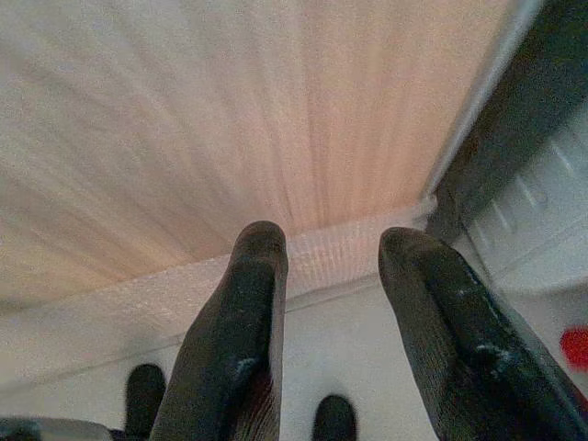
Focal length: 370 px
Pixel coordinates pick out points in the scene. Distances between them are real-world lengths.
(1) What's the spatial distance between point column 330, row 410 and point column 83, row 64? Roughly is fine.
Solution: approx. 606mm
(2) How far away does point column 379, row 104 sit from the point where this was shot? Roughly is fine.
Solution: approx. 255mm
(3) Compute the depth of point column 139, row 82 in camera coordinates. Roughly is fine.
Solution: approx. 194mm
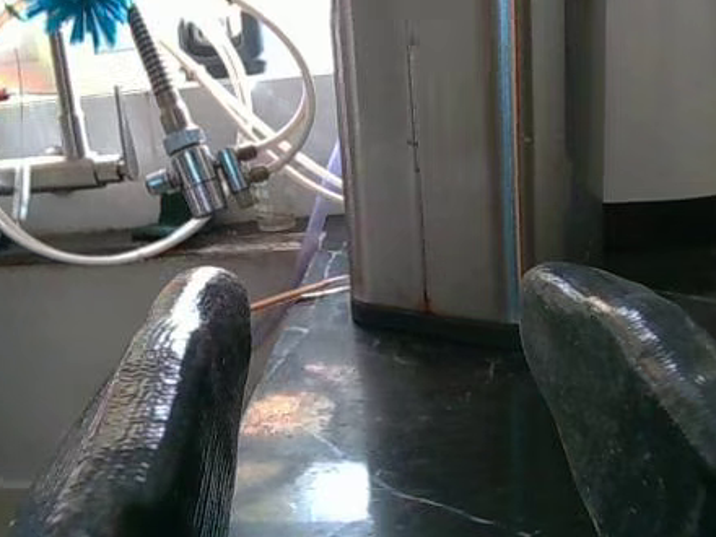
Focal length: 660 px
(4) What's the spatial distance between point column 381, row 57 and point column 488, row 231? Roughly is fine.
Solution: approx. 91mm
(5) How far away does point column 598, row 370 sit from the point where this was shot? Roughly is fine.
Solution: approx. 79mm
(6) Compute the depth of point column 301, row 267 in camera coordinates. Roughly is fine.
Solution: approx. 504mm
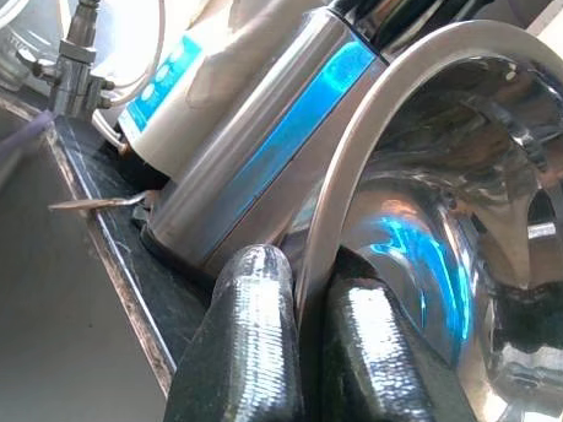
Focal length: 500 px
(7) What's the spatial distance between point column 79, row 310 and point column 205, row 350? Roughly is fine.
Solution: approx. 314mm
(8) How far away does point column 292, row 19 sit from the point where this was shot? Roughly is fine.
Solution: approx. 443mm
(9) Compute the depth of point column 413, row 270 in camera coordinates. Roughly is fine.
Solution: approx. 166mm
